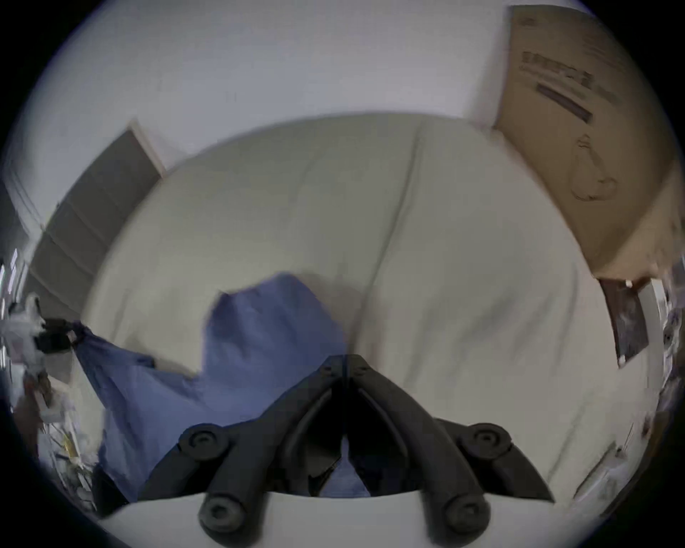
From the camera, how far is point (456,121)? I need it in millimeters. 449
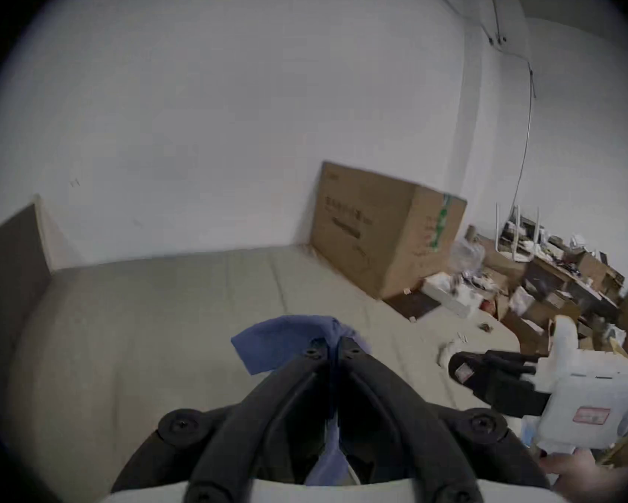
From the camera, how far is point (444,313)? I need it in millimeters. 791
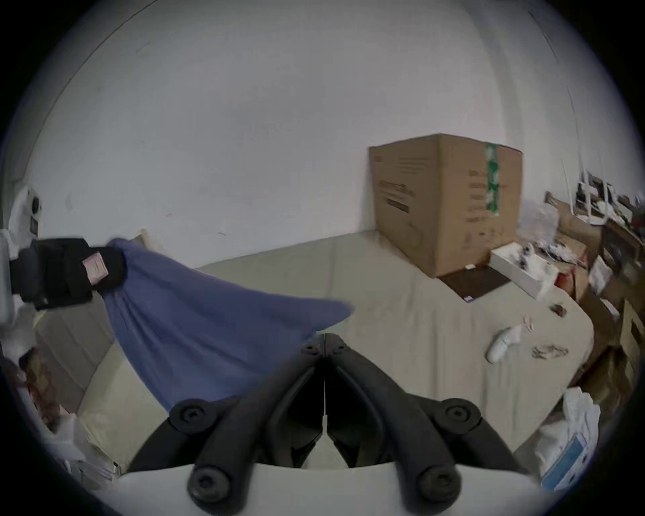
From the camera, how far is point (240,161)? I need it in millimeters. 881
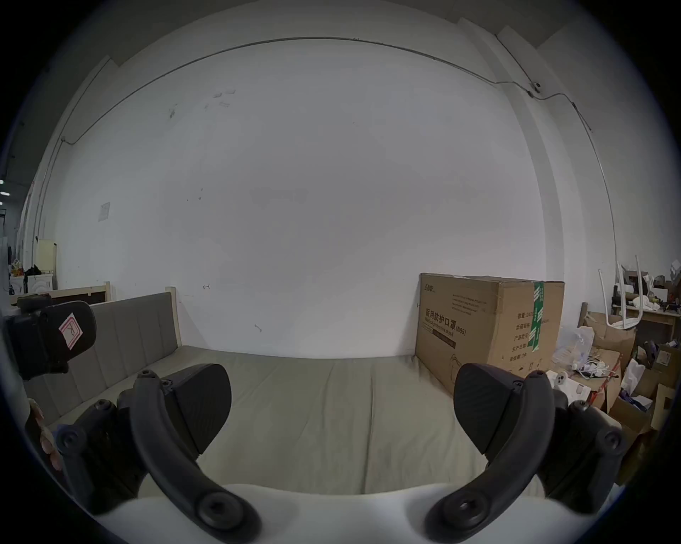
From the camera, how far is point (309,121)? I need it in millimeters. 1026
